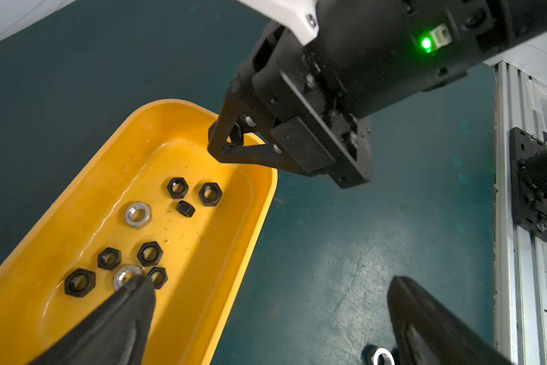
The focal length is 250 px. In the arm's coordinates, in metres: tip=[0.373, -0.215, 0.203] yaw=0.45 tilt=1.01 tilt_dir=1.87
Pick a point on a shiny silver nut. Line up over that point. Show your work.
Shiny silver nut: at (138, 215)
Spot straight below the gripper: (236, 296)
Error right in the image: about -0.104 m
Error up in the image: about 0.071 m
Image right, in the arm's axes = (cos(yaw), sin(yaw)) = (cos(0.45), sin(0.45)) = (0.900, 0.435)
Image up, in the arm's axes = (-sin(yaw), cos(yaw)) = (-0.435, 0.900)
Move = error right * image right + error up * image up = -0.104 * (0.900, 0.435) + 0.071 * (-0.435, 0.900) = (-0.124, 0.019) m
Goal = tip + move = (0.373, -0.215) + (-0.124, 0.019) = (0.249, -0.196) m
Distance to move = sqrt((-0.124)^2 + 0.019^2) = 0.125 m
Lined up before moving (within 0.02 m)? 0.125 >= 0.02, so no
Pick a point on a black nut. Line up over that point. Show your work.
Black nut: at (80, 282)
Spot straight below the gripper: (236, 296)
Error right in the image: about -0.139 m
Error up in the image: about 0.012 m
Image right, in the arm's axes = (cos(yaw), sin(yaw)) = (cos(0.45), sin(0.45)) = (0.900, 0.435)
Image up, in the arm's axes = (-sin(yaw), cos(yaw)) = (-0.435, 0.900)
Move = error right * image right + error up * image up = -0.139 * (0.900, 0.435) + 0.012 * (-0.435, 0.900) = (-0.130, -0.050) m
Goal = tip + move = (0.373, -0.215) + (-0.130, -0.050) = (0.243, -0.265) m
Distance to move = sqrt((-0.130)^2 + (-0.050)^2) = 0.139 m
Lined up before moving (within 0.02 m)? 0.139 >= 0.02, so no
